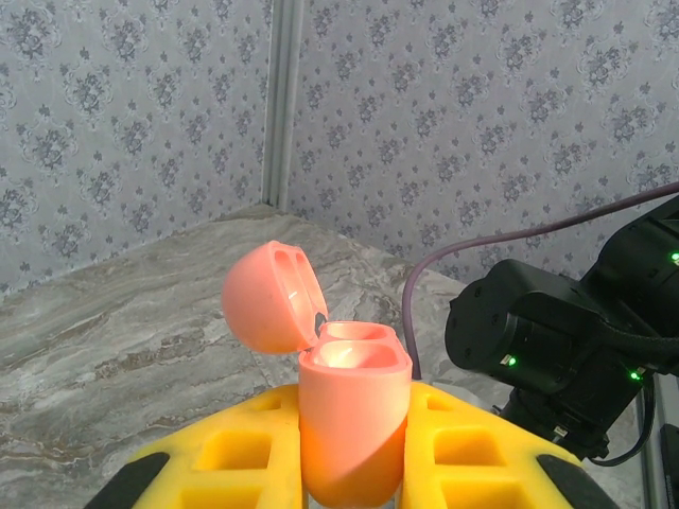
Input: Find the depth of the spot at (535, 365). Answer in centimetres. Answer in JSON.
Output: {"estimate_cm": 22.6}
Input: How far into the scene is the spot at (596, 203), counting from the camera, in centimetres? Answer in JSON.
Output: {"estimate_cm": 63.3}
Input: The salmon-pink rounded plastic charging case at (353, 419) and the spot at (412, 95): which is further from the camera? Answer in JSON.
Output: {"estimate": "spot at (412, 95)"}
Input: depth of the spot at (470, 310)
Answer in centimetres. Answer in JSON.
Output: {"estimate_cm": 23.8}
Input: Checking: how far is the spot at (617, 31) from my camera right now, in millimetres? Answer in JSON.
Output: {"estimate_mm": 555}
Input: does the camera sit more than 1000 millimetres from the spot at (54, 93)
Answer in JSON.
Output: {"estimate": false}
